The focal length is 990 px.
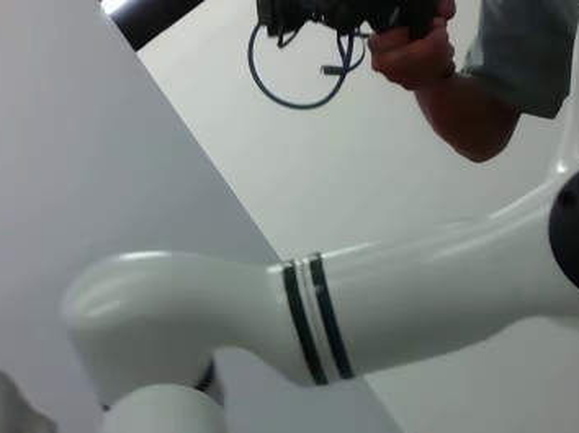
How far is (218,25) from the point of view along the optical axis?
3157 millimetres

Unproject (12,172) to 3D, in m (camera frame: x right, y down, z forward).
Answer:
(-0.260, -0.042, 0.922)

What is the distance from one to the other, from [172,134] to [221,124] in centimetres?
210.7

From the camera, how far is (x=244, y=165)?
9.676 ft

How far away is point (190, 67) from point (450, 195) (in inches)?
35.93

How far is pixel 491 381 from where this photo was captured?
2.60 meters

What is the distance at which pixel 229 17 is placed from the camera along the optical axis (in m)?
3.16

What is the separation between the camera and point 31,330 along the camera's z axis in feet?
2.86

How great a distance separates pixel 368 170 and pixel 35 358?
205.6 cm

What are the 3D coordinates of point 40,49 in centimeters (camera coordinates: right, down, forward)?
(-24.1, -16.2, 96.1)

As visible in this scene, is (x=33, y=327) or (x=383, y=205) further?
(x=383, y=205)

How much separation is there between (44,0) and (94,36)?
6.6 centimetres

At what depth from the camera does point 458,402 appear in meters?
2.59

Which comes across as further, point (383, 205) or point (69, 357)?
point (383, 205)

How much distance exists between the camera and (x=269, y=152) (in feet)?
9.66

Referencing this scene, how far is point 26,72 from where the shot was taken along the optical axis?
954 mm

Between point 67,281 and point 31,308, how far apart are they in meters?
0.04

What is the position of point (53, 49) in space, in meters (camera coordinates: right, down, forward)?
(-0.228, -0.162, 0.960)

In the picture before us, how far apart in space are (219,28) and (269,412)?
2.44m

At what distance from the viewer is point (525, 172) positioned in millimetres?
2788
